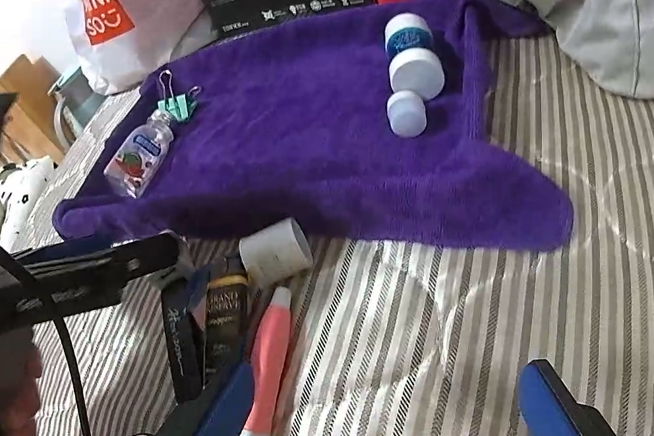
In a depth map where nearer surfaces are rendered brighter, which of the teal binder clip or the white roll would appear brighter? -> the white roll
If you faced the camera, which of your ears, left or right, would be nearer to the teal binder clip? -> right
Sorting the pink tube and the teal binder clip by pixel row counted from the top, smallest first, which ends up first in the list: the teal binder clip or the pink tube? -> the teal binder clip
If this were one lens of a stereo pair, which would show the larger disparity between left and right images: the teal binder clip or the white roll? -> the white roll
